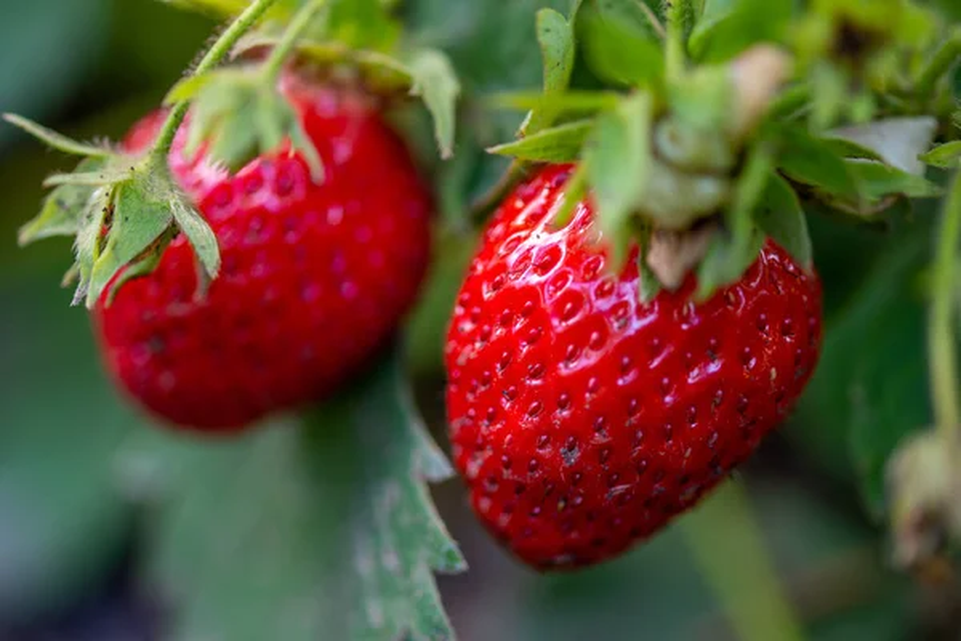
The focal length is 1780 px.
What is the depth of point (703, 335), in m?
0.15
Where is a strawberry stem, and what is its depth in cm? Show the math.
Location: (944, 316)
Edge pixels: (944, 431), (960, 172)
Size in the image = sqrt((960 - 944)^2 + (431 - 172)^2) = 259 px
Real size: about 2.4 cm
Distance = focal length * real size / size in the image = 1780 * 2.4 / 259 = 16.5 cm
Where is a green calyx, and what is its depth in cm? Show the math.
Location: (242, 117)
Edge pixels: (173, 87), (319, 154)
Size in the image = sqrt((319 - 173)^2 + (154 - 87)^2) = 161 px
Real size: about 1.3 cm
Distance = focal length * real size / size in the image = 1780 * 1.3 / 161 = 14.4 cm
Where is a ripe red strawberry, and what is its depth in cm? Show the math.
Location: (609, 382)
Edge pixels: (452, 423), (820, 324)
Size in the image = sqrt((820 - 452)^2 + (423 - 324)^2) = 381 px
Real size: about 3.3 cm
Distance = focal length * real size / size in the image = 1780 * 3.3 / 381 = 15.4 cm
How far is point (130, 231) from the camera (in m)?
0.15
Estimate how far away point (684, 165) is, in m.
0.13
